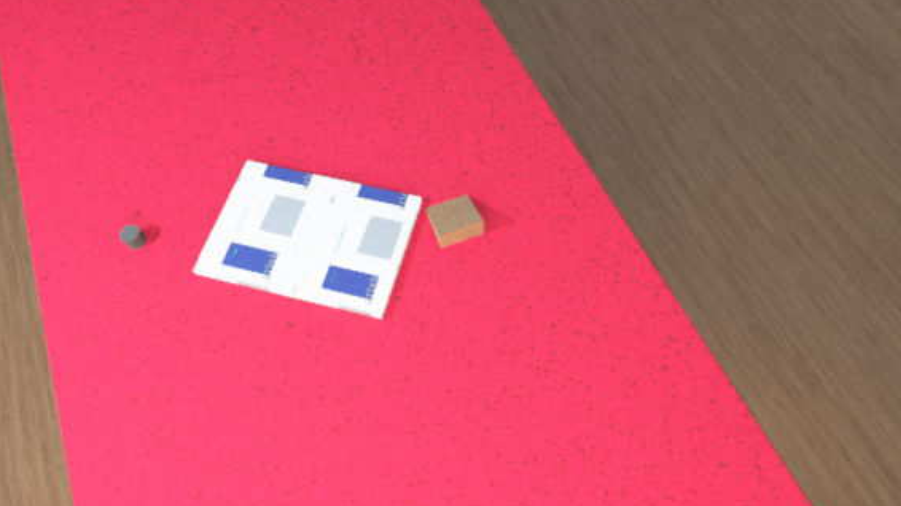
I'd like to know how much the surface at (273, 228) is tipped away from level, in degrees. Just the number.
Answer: 0
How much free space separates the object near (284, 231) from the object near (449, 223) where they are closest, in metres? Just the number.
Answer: 0.006
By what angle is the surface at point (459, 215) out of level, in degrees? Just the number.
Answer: 28
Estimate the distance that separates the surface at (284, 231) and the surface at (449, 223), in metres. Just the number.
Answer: 0.191
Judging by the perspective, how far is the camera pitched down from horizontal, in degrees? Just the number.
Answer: 63
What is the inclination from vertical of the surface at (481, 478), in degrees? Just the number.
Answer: 90
